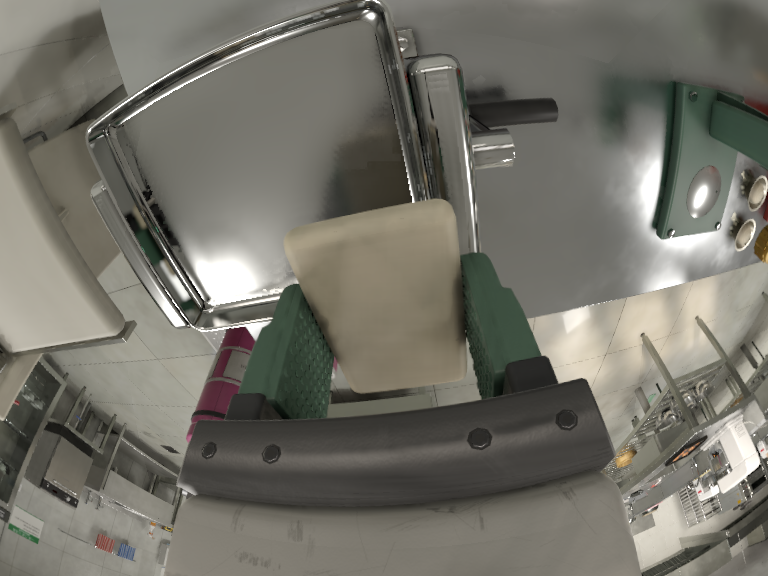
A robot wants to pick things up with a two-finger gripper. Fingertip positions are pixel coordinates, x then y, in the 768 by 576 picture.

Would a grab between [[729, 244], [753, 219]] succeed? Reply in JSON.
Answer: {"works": true}

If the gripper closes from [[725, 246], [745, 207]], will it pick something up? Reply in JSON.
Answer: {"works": false, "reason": "slips"}

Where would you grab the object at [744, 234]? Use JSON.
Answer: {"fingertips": [[730, 250], [751, 213]]}

